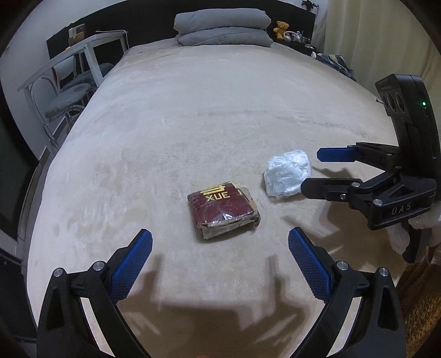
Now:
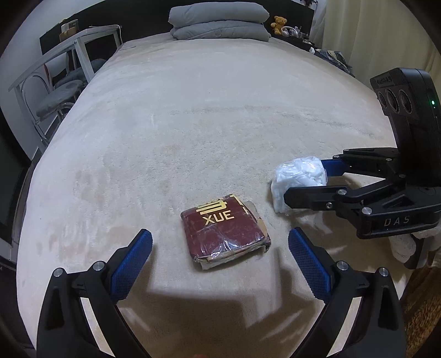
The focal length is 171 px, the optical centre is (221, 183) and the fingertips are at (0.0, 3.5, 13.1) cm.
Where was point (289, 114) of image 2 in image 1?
[283, 117]
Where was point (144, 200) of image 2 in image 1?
[157, 187]
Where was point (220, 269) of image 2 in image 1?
[218, 240]
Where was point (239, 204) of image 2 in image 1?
[235, 187]
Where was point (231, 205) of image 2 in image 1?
[228, 188]
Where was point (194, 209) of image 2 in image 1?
[198, 192]
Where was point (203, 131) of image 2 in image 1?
[207, 131]
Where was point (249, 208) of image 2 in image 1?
[243, 191]
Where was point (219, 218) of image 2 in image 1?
[218, 197]
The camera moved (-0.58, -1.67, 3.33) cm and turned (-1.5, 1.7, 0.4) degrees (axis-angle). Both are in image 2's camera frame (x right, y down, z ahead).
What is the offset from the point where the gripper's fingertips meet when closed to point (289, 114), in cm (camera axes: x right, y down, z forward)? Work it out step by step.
Match in image 1: (283, 117)
Lens distortion: large, but it has little effect on this depth
With the camera's turn undone = (283, 117) rotated by (1.5, -1.7, -0.4) degrees = (277, 112)
Disparity in x = 277 − 289 = -12 px
Pixels from centre = 277 − 221 = 56 px
Depth = (focal length × move right − pixels from centre × move ahead) ÷ disparity = (171 × (-0.58) − 56 × 3.33) ÷ (-12) = (-99.18 − 186.48) ÷ (-12) = -285.66 ÷ (-12) = 23.8 cm
Right of the camera ≈ 10.7 cm
Down from the camera ≈ -10.9 cm
From the fingertips = (right, down, depth) − fingertips = (10.7, -10.9, 23.8) − (0.0, 3.5, 13.1) = (10.7, -14.4, 10.7) cm
If I closed now, would that point be between the fingertips? no
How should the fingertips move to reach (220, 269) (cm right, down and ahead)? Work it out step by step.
Match in image 1: (218, 240)
Lens distortion: too large to triangulate
Depth ≈ 12.0 cm
Right of the camera ≈ -0.1 cm
Down from the camera ≈ 6.6 cm
From the fingertips = (right, down, depth) − fingertips = (-0.1, 6.6, 12.0) − (0.0, 3.5, 13.1) = (-0.1, 3.1, -1.1) cm
If I closed now, would that point be between the fingertips? no
